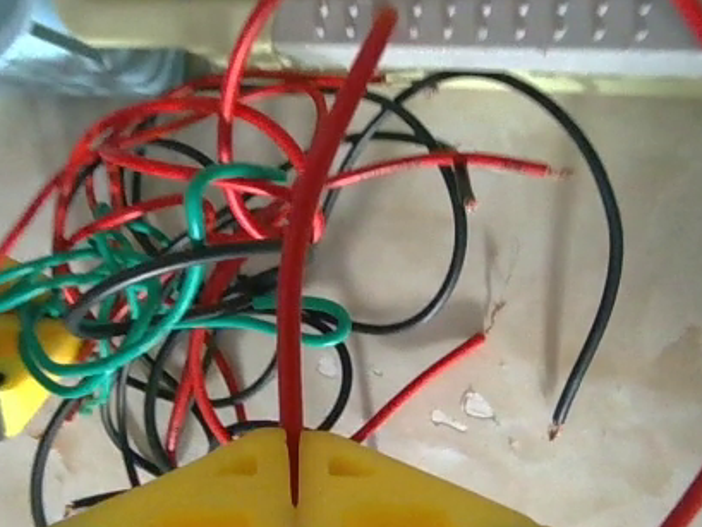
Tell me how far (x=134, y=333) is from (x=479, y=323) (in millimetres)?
98

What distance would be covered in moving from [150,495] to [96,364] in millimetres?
108

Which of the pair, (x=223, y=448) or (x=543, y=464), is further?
(x=543, y=464)

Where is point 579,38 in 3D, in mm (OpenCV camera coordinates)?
(38, -38, 115)

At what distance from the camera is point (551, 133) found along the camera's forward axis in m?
0.20

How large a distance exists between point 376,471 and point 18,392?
14.2 cm

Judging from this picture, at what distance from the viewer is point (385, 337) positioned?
21.2cm

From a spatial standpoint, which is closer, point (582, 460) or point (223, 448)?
point (223, 448)

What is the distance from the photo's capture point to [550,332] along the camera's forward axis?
19.7 cm

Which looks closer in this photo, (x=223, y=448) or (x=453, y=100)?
(x=223, y=448)

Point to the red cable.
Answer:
(290,380)

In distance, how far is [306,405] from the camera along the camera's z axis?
8.64 inches

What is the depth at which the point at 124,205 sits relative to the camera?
0.767ft

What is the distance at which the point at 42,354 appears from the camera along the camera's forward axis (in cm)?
18.3

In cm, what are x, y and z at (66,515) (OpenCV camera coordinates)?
(-10.6, 9.4, 24.8)

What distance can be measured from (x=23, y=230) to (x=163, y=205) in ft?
0.24

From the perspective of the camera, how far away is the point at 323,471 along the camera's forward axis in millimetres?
80

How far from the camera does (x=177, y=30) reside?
0.469 ft
